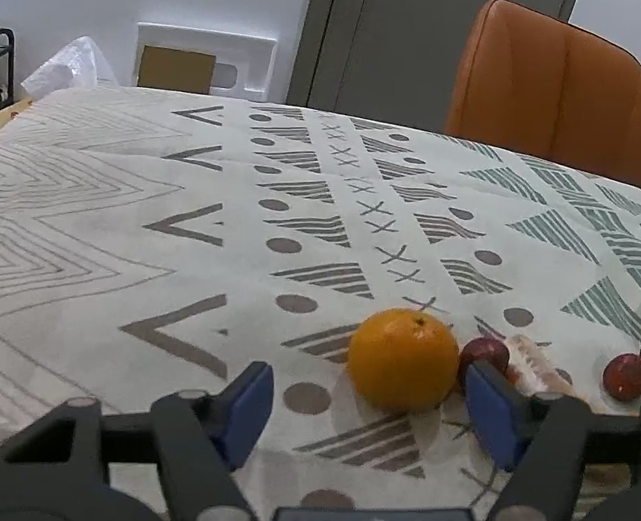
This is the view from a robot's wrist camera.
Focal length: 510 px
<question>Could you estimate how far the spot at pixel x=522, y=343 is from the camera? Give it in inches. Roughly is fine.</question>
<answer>9 in</answer>
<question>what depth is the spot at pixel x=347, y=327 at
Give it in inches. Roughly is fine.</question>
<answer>9 in</answer>
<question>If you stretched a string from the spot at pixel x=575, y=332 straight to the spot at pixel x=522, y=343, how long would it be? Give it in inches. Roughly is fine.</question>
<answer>2 in</answer>
